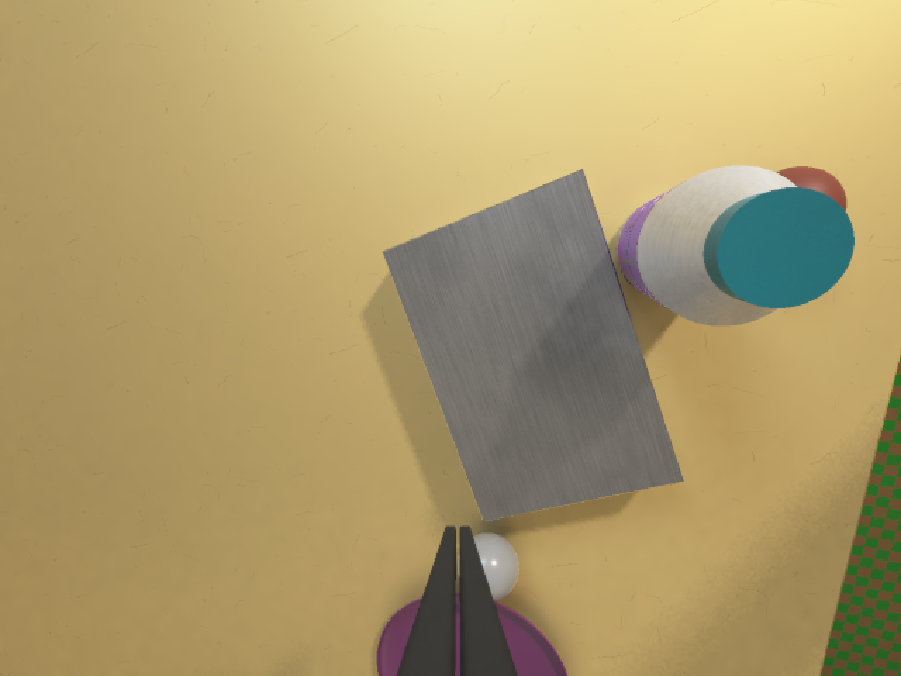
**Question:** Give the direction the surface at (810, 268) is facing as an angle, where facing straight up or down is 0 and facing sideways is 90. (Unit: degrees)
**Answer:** 0

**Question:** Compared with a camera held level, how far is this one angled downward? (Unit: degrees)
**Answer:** 72

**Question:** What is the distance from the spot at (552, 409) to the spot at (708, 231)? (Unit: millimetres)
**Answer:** 137

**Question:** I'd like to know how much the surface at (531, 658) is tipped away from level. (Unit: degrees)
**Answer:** 0

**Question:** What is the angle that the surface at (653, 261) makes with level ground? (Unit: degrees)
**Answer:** 64

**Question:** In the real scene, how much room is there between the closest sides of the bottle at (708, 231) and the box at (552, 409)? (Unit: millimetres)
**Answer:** 4

